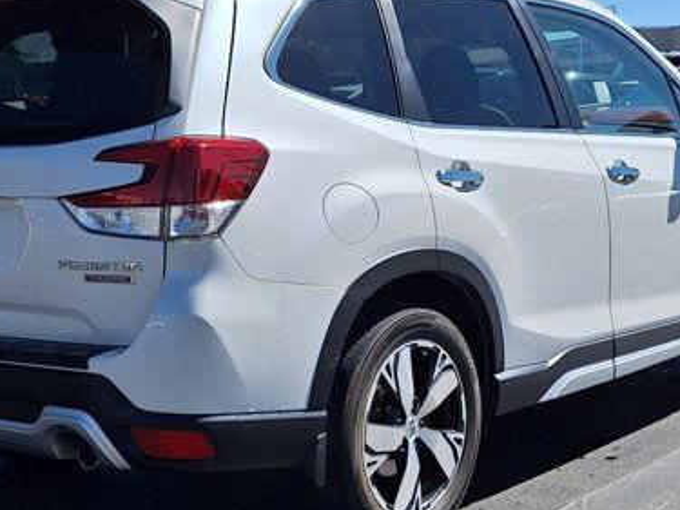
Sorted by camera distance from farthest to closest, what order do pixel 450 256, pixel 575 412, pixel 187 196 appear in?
1. pixel 575 412
2. pixel 450 256
3. pixel 187 196

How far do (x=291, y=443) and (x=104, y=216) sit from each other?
0.84m

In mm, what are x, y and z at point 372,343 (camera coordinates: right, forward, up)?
(99, 3497, -270)

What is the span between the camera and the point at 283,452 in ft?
10.8

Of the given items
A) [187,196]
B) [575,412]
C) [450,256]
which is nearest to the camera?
[187,196]

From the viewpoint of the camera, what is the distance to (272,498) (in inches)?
173

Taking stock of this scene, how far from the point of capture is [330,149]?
3.40 meters

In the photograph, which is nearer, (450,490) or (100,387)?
(100,387)

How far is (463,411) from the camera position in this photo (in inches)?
153

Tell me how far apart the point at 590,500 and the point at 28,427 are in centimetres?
211

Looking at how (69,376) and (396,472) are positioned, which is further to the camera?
(396,472)

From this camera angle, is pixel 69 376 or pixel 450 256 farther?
pixel 450 256

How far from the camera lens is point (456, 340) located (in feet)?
12.5

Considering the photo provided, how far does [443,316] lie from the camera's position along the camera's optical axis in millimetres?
3790

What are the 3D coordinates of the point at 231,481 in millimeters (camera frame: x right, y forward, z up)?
(-433, 4563, -900)

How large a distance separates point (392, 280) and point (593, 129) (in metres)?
1.35

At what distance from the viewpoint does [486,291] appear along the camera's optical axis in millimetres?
3883

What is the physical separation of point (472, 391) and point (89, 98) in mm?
1602

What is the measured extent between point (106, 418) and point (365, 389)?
80 centimetres

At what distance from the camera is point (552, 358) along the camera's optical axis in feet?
13.8

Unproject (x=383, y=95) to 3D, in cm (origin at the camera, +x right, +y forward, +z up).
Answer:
(14, 370, 52)

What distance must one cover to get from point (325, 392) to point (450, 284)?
2.23ft

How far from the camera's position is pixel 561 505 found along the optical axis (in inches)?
166
